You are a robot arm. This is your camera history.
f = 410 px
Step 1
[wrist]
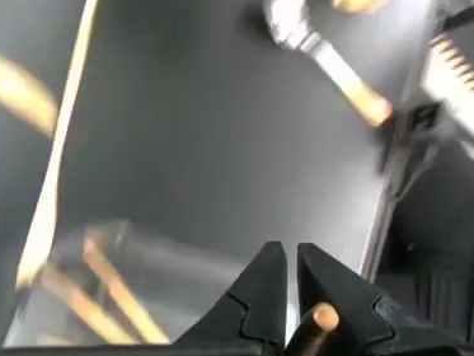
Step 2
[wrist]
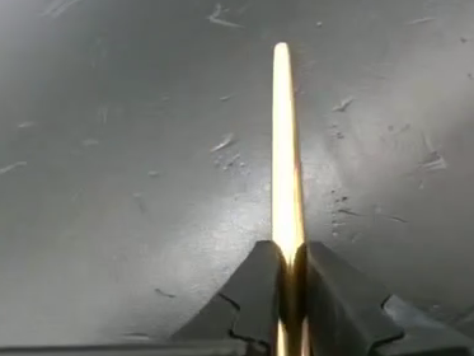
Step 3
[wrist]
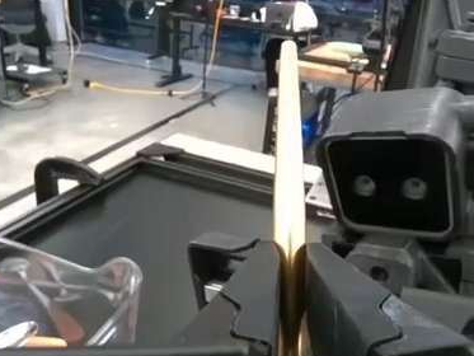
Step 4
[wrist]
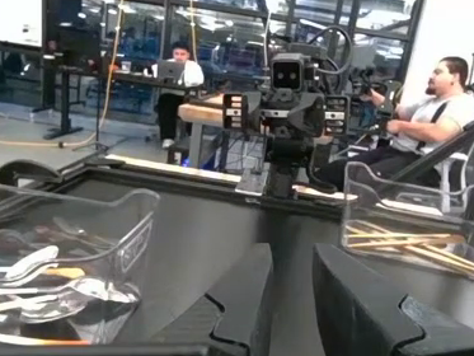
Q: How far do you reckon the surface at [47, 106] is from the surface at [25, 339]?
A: 190.3in
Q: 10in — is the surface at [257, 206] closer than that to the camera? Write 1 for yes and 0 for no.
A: 0
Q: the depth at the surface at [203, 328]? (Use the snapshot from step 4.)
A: 2.4in
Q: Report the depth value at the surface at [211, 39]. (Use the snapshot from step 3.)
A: 167.2in
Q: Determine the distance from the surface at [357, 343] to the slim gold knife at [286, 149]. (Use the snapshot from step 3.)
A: 2.7in
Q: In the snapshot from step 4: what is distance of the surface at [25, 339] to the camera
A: 13.2in
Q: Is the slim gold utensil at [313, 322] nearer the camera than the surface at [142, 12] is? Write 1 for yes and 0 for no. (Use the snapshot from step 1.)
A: 1
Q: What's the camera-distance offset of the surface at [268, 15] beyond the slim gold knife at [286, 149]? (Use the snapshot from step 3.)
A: 134.1in
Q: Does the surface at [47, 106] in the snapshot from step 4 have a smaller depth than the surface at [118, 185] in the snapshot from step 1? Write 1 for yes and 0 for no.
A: 0
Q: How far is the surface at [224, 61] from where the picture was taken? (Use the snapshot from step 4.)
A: 170.7in
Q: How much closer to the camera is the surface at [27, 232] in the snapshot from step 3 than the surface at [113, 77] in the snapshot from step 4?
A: 133.2in
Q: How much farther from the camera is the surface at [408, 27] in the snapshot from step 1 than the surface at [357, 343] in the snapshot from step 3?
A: 18.5in
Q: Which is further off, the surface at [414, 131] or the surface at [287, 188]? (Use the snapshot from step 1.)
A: The surface at [414, 131]
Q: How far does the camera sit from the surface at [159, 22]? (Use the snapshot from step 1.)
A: 13.6in
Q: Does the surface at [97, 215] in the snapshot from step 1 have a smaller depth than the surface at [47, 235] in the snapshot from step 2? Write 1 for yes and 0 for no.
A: 0
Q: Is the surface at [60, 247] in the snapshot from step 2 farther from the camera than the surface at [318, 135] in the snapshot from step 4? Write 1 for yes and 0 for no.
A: 0
